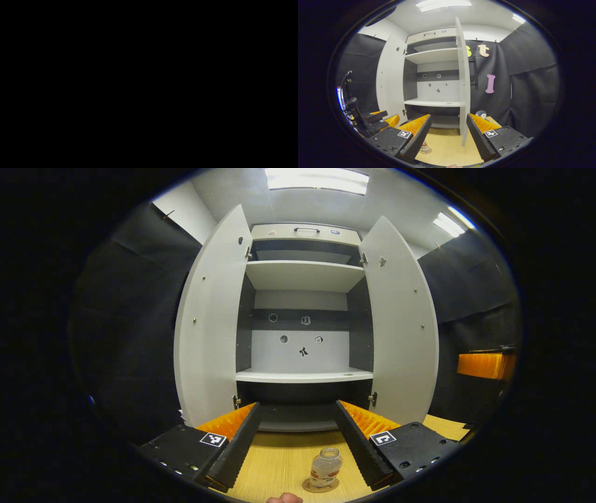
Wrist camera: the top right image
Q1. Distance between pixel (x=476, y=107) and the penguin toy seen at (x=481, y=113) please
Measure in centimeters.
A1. 36.3 centimeters

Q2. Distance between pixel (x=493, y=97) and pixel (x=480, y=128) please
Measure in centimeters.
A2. 101.2 centimeters

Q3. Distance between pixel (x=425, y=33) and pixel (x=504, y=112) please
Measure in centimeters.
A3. 155.1 centimeters

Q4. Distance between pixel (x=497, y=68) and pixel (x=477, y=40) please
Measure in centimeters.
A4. 62.0 centimeters

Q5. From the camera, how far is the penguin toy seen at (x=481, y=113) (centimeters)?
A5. 59.0 centimeters

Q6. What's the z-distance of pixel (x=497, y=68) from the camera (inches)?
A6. 34.5 inches

